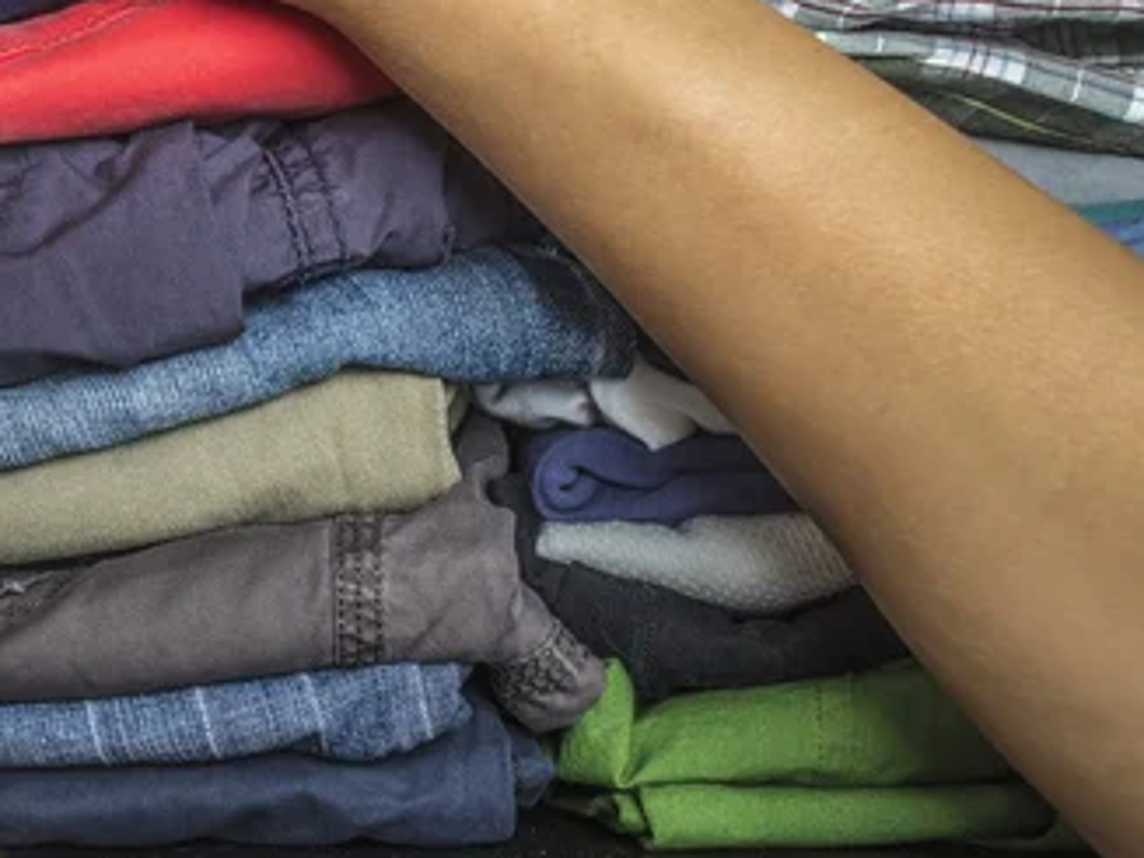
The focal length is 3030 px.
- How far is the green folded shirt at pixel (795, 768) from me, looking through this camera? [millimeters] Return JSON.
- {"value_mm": 690}
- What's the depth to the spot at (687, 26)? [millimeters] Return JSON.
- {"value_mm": 611}
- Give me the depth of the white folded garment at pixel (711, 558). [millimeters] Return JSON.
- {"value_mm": 695}
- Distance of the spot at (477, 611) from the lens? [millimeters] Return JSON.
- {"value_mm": 662}
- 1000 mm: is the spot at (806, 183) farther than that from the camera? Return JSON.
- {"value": false}
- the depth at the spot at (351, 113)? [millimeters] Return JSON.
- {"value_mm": 671}
